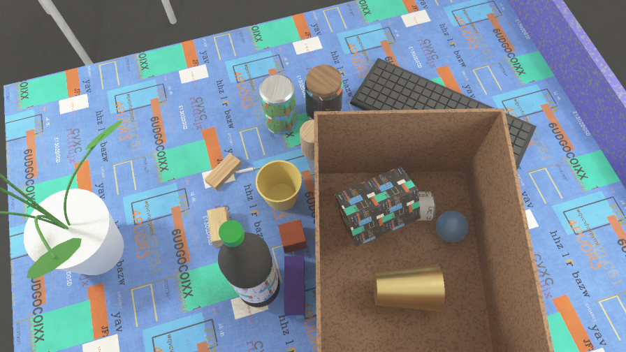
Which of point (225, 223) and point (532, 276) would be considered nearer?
point (225, 223)

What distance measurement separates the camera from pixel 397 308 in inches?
34.08

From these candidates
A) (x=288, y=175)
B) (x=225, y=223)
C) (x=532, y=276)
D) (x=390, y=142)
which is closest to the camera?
(x=225, y=223)

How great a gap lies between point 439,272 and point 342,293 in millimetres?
175

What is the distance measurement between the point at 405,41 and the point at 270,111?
38.4cm

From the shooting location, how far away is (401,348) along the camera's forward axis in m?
0.84

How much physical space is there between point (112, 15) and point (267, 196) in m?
1.55

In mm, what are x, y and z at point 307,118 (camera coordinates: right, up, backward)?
(-12, 121, -1038)

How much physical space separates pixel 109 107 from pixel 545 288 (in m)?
0.93

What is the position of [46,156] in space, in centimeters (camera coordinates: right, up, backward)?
(-54.2, 3.9, -101.0)

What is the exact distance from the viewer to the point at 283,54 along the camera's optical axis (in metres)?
1.11

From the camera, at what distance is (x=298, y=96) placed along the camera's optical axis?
106.2cm

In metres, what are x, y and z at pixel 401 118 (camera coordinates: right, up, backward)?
(0.142, 0.092, -0.796)

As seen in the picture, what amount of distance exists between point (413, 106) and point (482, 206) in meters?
0.27

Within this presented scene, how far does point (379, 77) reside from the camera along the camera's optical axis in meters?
1.06

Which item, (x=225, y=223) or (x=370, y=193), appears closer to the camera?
(x=225, y=223)

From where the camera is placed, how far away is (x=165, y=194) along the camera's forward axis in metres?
0.97

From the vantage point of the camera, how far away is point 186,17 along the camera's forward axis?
82.00 inches

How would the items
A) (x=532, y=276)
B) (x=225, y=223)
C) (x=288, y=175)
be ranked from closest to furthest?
(x=225, y=223), (x=532, y=276), (x=288, y=175)

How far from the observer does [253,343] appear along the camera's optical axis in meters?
0.85

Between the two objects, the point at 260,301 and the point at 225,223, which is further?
the point at 260,301

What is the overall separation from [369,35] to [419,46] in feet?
0.37

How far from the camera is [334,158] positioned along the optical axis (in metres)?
0.92
